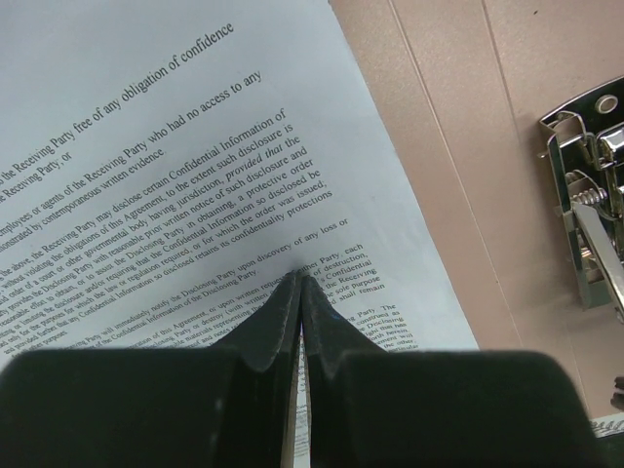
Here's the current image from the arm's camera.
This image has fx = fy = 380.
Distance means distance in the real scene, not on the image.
Point [268, 30] and point [308, 273] are 9 cm apart.
The distance between the camera and point [308, 273] comes out to 15 cm.
Point [348, 341] has a depth from the camera of 8 cm.
Point [441, 189] has a depth from the camera of 13 cm.
Along the camera's viewing axis, point [307, 119] is 12 cm out.
Looking through the camera, point [73, 101] is about 11 cm away.
From where the picture was taken, point [268, 30] is about 10 cm away.
